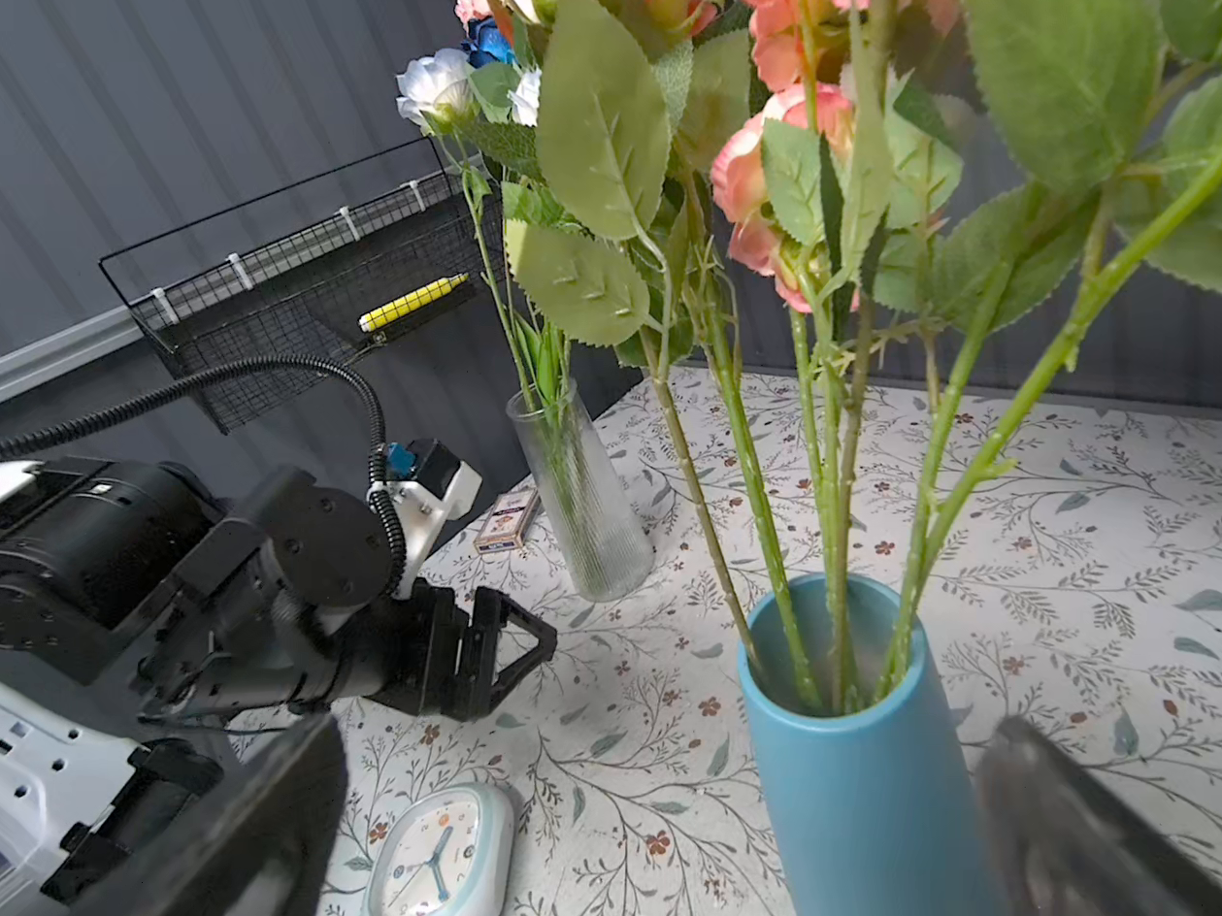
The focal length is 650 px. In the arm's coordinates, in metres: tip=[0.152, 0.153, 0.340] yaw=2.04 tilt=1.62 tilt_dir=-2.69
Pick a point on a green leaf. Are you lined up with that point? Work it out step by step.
Green leaf: at (1062, 34)
Where the gripper would land if lowered vertically: below the picture
Offset right in the picture ≈ 0.104 m
Offset up in the picture ≈ 0.074 m
Picture right, in the arm's axes = (cos(yaw), sin(yaw)) = (cos(2.04), sin(2.04)) = (-0.452, 0.892)
Picture up, in the arm's axes = (-sin(yaw), cos(yaw)) = (-0.892, -0.452)
Move = offset right * picture right + offset up * picture up = 0.104 * (-0.452, 0.892) + 0.074 * (-0.892, -0.452) = (-0.113, 0.059) m
Target = tip + move = (0.152, 0.153) + (-0.113, 0.059) = (0.039, 0.212) m
Distance to move = sqrt((-0.113)^2 + 0.059^2) = 0.127 m
Lined up (within 0.02 m)? 0.127 >= 0.02, so no
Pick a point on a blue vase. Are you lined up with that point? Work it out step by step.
Blue vase: at (875, 814)
Where the gripper would land if lowered vertically: below the picture
Offset right in the picture ≈ 0.030 m
Offset up in the picture ≈ 0.085 m
Picture right, in the arm's axes = (cos(yaw), sin(yaw)) = (cos(2.04), sin(2.04)) = (-0.452, 0.892)
Picture up, in the arm's axes = (-sin(yaw), cos(yaw)) = (-0.892, -0.452)
Move = offset right * picture right + offset up * picture up = 0.030 * (-0.452, 0.892) + 0.085 * (-0.892, -0.452) = (-0.089, -0.012) m
Target = tip + move = (0.152, 0.153) + (-0.089, -0.012) = (0.063, 0.141) m
Distance to move = sqrt((-0.089)^2 + (-0.012)^2) = 0.090 m
Lined up (within 0.02 m)? 0.090 >= 0.02, so no
